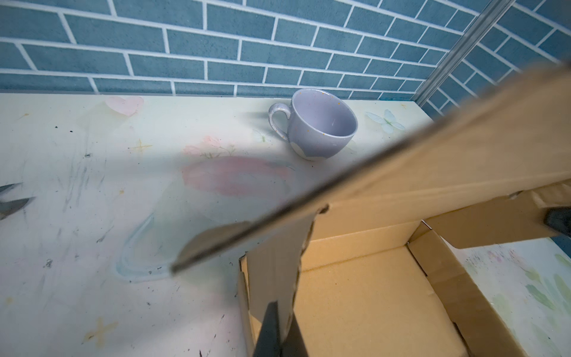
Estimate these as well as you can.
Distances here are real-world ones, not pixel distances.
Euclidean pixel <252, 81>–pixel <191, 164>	250 millimeters
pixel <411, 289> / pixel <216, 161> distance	333 millimeters
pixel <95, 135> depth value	284 millimeters
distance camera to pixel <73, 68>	313 millimeters
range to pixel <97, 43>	304 millimeters
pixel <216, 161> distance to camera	314 millimeters
